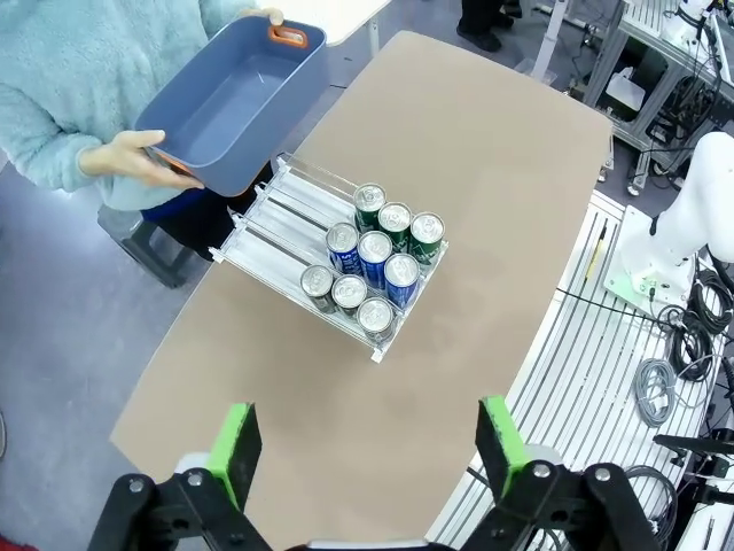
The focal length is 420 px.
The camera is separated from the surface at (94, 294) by 175.6 centimeters.
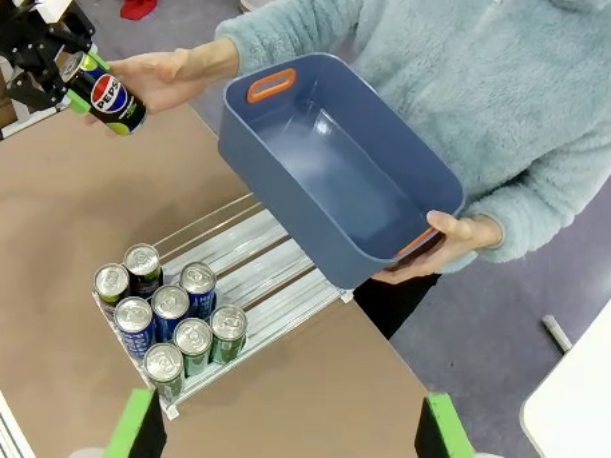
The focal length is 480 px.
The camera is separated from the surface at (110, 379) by 68.4 centimeters.
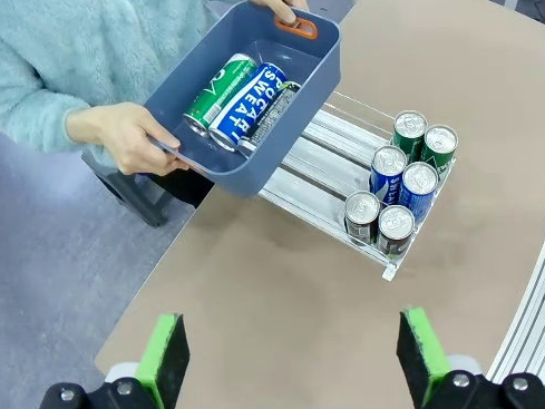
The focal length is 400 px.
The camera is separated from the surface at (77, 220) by 192.0 centimeters.
